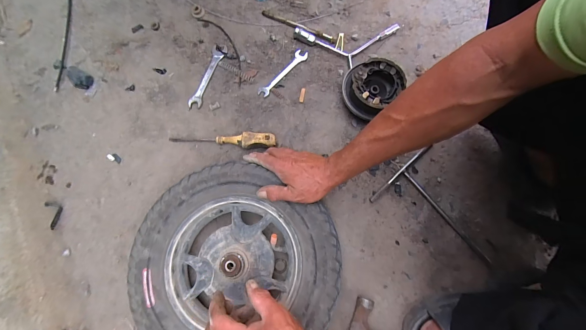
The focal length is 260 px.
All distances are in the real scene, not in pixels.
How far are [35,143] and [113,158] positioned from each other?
172 mm

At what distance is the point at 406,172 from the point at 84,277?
636 millimetres

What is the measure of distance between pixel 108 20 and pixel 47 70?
0.175 m

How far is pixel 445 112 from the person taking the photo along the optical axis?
310 millimetres

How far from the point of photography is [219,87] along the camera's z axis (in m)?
0.582

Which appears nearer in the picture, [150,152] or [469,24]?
[150,152]

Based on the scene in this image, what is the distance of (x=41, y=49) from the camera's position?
0.605 m

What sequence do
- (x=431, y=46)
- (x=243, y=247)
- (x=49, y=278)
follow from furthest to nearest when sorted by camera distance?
(x=431, y=46), (x=49, y=278), (x=243, y=247)

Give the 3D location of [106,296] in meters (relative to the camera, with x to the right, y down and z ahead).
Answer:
(-0.334, 0.235, 0.474)

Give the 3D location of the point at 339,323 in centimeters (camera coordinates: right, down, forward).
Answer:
(8.2, 27.9, 46.6)

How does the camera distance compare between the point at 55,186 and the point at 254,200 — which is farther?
the point at 55,186

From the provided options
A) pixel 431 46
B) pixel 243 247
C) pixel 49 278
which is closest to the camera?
pixel 243 247

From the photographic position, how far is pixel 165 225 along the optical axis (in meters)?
0.432

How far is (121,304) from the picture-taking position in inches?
18.79

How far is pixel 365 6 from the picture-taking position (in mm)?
633

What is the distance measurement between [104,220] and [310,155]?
1.372 ft

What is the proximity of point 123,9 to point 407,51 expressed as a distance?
684mm

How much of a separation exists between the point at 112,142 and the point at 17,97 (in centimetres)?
24.5

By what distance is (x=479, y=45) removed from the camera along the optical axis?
277 mm

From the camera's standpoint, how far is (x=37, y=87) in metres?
0.586

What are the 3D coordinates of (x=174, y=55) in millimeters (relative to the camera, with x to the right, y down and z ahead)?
(-270, -249, 602)

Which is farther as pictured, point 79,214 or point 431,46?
point 431,46

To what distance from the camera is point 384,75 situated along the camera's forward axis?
52.7cm
